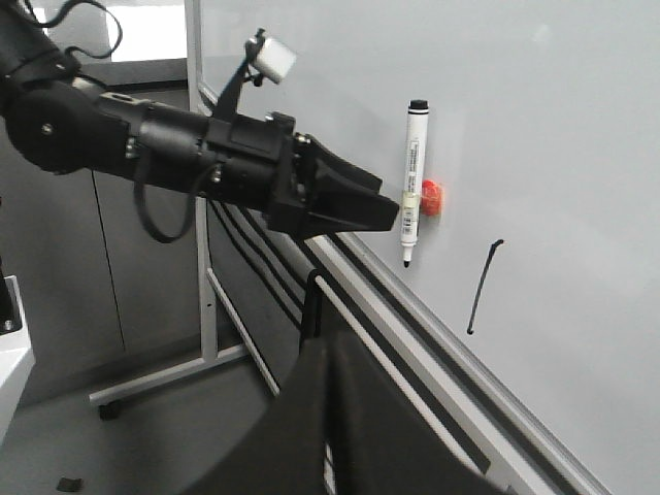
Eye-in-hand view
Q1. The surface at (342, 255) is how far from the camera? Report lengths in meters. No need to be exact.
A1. Approximately 0.57 meters

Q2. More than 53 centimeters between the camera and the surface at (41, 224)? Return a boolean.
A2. True

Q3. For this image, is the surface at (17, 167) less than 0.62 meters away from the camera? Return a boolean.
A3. False

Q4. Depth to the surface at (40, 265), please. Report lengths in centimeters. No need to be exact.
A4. Approximately 99 centimeters

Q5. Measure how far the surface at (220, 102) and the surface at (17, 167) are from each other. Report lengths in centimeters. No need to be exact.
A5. Approximately 70 centimeters

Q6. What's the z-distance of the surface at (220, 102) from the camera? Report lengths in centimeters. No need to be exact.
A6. Approximately 33 centimeters

